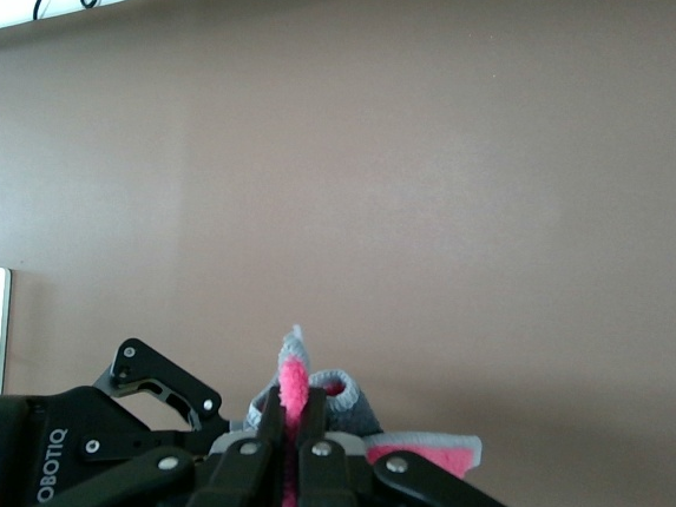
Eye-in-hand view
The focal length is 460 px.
As for the surface at (x=669, y=163) and the surface at (x=119, y=311), the farther away is the surface at (x=119, y=311).
In this photo, of the surface at (x=13, y=400) and the surface at (x=315, y=399), the more distant one is the surface at (x=13, y=400).
The camera is separated from the surface at (x=336, y=156) by 20 inches.
From where the picture was taken, the surface at (x=106, y=249) is about 26 inches away.
The picture puts the surface at (x=195, y=305) at a depth of 23 inches.
The distance from the surface at (x=13, y=400) to the surface at (x=336, y=156) is 15 inches.
A string stretched from the surface at (x=119, y=311) to the surface at (x=195, y=305) would measure 5 inches.
The distance from the surface at (x=315, y=399) to the surface at (x=106, y=249) is 24 inches.
